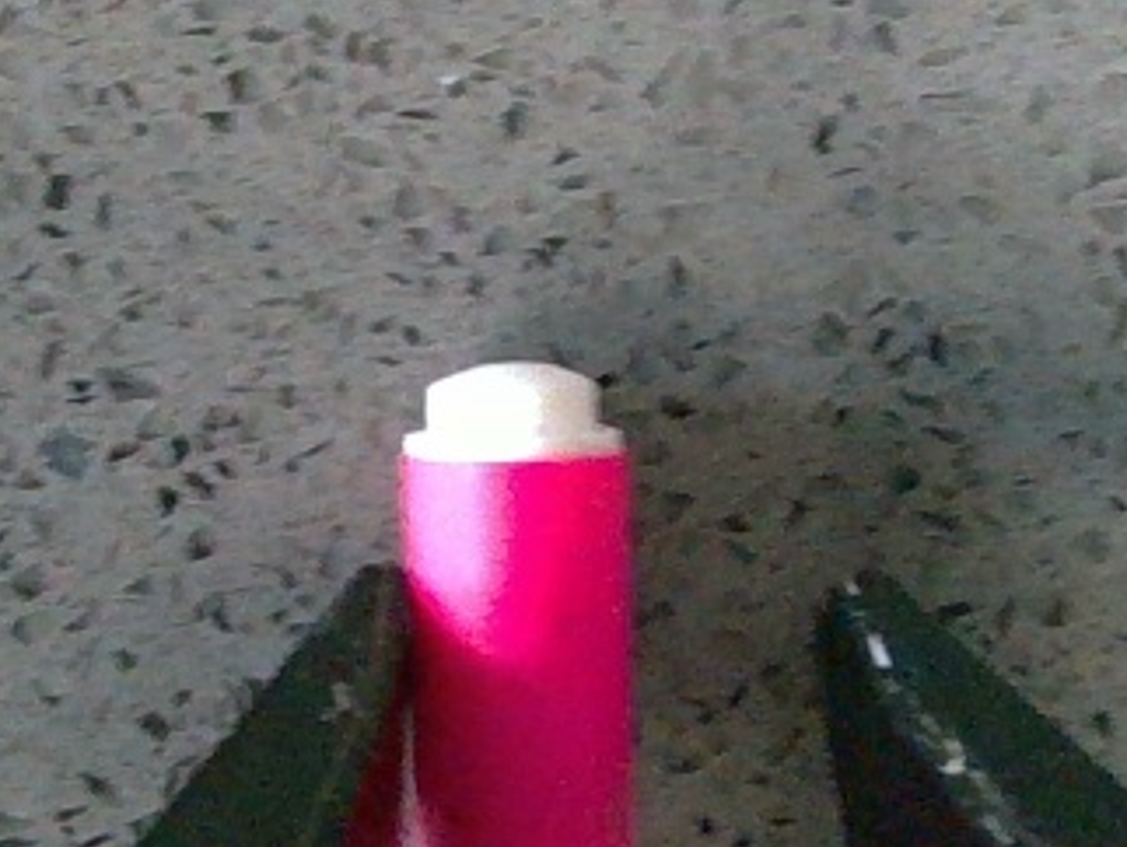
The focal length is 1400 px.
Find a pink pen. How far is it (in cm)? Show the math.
Pixel: (516, 474)
Edge pixels: (415, 744), (632, 740)
Span in the image = sqrt((632 - 415)^2 + (744 - 740)^2) = 217 px
Real span ≈ 1.4 cm
Depth = focal length * real span / span in the image = 1400 * 1.4 / 217 = 9.0 cm
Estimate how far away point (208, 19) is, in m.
0.106
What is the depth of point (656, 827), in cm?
10.1
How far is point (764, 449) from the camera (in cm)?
10.3
